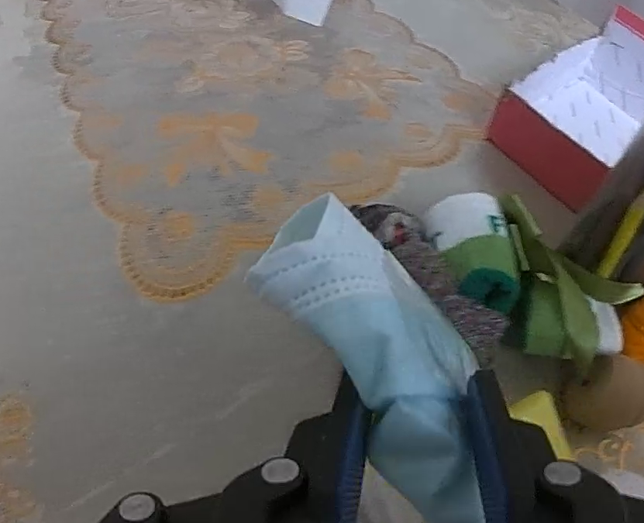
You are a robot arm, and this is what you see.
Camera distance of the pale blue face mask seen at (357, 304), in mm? 107 mm
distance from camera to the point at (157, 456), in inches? 7.9 in
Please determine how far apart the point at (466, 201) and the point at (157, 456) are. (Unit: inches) 7.7 in
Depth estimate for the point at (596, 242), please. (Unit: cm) 21.9 cm
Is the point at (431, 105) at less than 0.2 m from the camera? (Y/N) N
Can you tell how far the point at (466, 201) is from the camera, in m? 0.229 m
